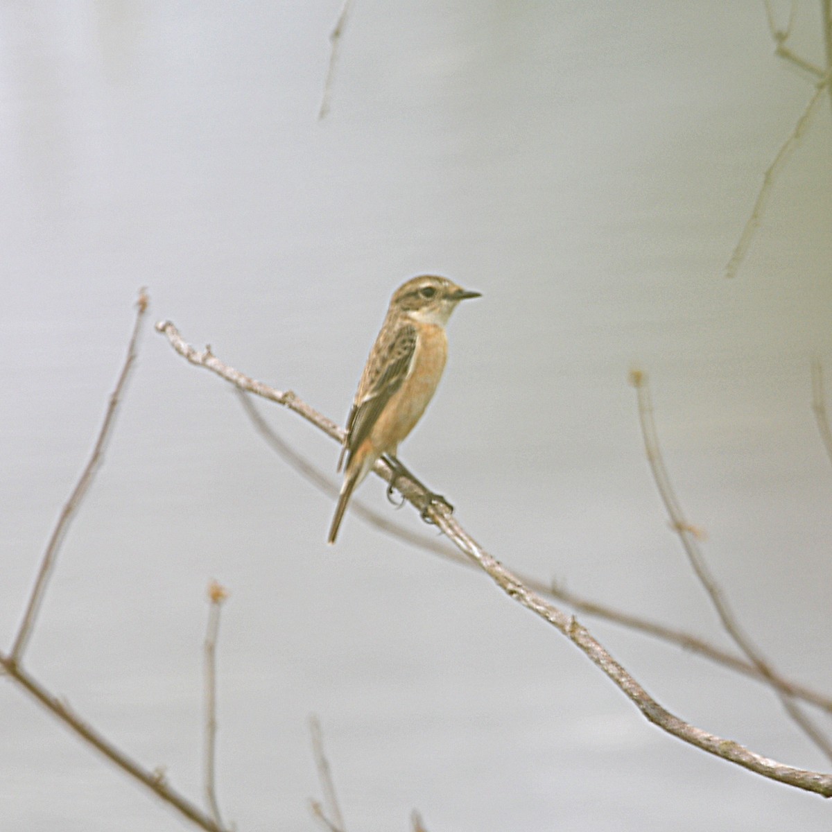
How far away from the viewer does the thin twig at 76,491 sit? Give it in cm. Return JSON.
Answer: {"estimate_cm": 62.7}
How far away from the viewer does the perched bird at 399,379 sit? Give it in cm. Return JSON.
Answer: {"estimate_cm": 67.0}
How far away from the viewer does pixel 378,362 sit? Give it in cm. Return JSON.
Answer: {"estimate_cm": 67.8}
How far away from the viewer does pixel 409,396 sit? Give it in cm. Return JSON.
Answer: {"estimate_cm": 66.8}
